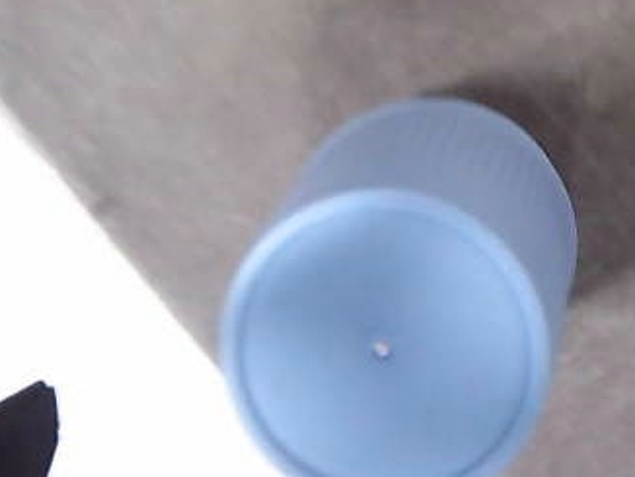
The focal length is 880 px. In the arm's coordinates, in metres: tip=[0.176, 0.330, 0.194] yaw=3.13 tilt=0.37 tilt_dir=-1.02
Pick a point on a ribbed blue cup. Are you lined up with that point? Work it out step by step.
Ribbed blue cup: pixel (392, 322)
Spot straight below the gripper: (416, 357)
Error right in the picture: about -0.004 m
Error up in the picture: about 0.006 m
Picture right, in the arm's axes = (cos(yaw), sin(yaw)) = (cos(3.13), sin(3.13)) = (-1.000, 0.012)
Picture up, in the arm's axes = (-sin(yaw), cos(yaw)) = (-0.012, -1.000)
Move = error right * picture right + error up * picture up = -0.004 * (-1.000, 0.012) + 0.006 * (-0.012, -1.000) = (0.004, -0.006) m
New position = tip + move = (0.176, 0.330) + (0.004, -0.006) = (0.180, 0.324) m
Length of the move = sqrt(0.004^2 + (-0.006)^2) = 0.007 m
Lined up (within 0.02 m)? 0.007 < 0.02, so yes
